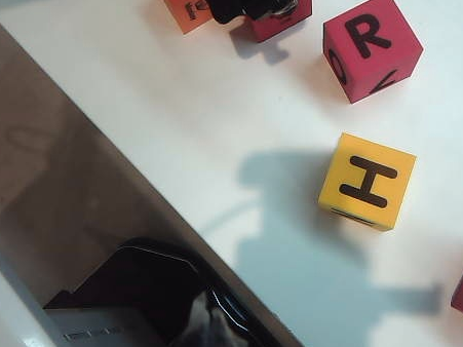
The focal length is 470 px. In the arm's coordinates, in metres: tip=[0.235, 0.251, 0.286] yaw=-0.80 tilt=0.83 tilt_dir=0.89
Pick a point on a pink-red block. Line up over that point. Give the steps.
Pink-red block: pixel (264, 28)
Spot straight below the gripper: (289, 290)
Gap right in the image ≈ -0.018 m
Gap up in the image ≈ 0.199 m
Image right, in the arm's axes = (cos(yaw), sin(yaw)) = (cos(-0.80), sin(-0.80)) = (0.697, -0.717)
Image up, in the arm's axes = (-sin(yaw), cos(yaw)) = (0.717, 0.697)
Move = gap right × image right + gap up × image up = -0.018 × (0.697, -0.717) + 0.199 × (0.717, 0.697) = (0.130, 0.152) m
Target = tip + move = (0.235, 0.251) + (0.130, 0.152) = (0.365, 0.403) m
Length of the move = √(0.130² + 0.152²) = 0.200 m
Lined up already (within 0.02 m)? 0.200 ≥ 0.02, so no
